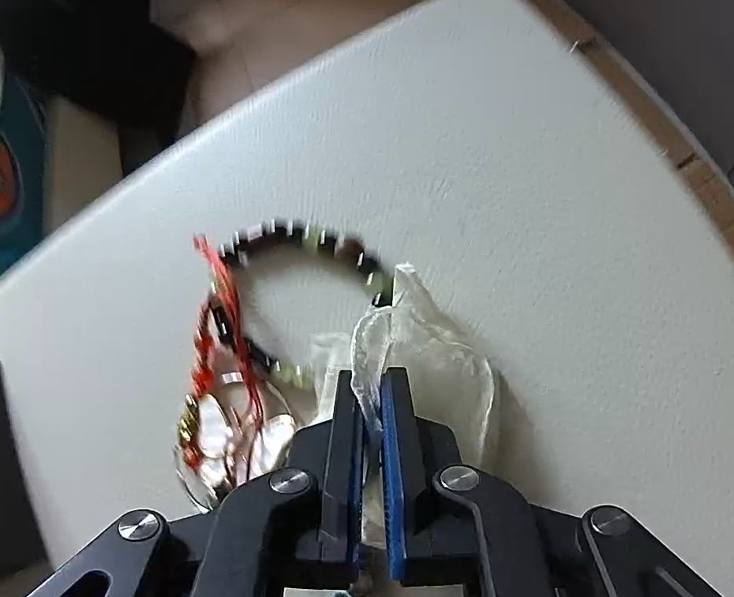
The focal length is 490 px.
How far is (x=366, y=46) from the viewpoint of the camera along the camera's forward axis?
18.6cm

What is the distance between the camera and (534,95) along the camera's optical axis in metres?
0.15

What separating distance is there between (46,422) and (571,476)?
8.67 inches

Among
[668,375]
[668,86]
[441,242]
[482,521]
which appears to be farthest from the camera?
[668,86]

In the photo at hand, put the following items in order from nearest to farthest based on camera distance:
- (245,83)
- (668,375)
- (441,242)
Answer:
1. (668,375)
2. (441,242)
3. (245,83)

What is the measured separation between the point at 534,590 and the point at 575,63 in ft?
0.55

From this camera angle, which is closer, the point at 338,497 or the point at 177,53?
the point at 338,497

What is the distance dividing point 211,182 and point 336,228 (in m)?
0.07

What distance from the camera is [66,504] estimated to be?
175 millimetres

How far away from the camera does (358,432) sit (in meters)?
0.10

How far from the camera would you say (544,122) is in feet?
0.50

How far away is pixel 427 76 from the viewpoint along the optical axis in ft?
0.56

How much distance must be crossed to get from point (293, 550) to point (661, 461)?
0.339 feet

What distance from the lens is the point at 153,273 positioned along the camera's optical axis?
7.52 inches

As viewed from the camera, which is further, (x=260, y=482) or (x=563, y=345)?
(x=563, y=345)

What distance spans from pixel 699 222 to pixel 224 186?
0.579ft

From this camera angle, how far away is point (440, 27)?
177 mm

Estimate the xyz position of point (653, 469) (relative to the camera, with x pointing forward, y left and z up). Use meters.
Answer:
(0.114, -0.080, -0.050)

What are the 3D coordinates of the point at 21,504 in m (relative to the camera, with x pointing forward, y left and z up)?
(0.177, 0.166, -0.104)

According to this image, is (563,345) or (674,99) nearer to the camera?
(563,345)

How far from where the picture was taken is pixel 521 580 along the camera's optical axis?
0.06 meters

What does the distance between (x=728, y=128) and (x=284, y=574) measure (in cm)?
66.9

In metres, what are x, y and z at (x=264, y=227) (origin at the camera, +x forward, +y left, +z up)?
(0.170, 0.037, 0.025)
